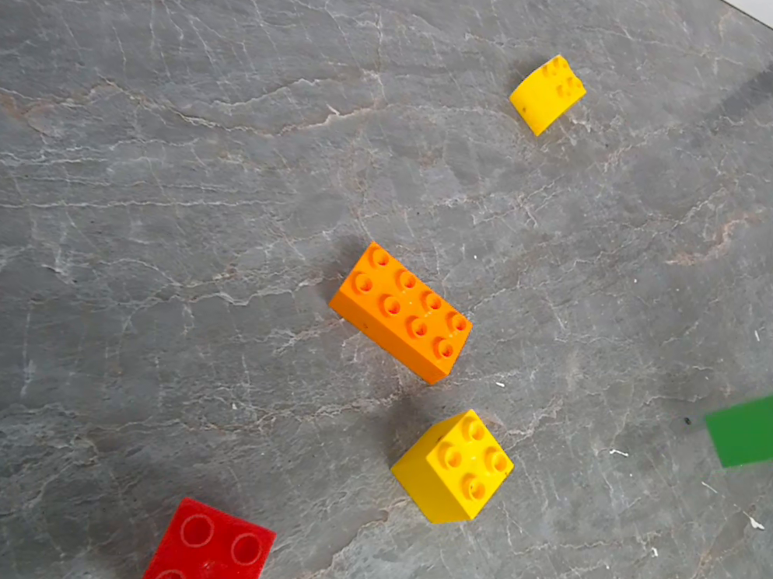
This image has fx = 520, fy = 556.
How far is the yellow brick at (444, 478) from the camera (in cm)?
22.7
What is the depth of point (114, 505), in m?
0.18
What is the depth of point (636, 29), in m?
0.48
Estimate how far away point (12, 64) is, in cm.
20.7
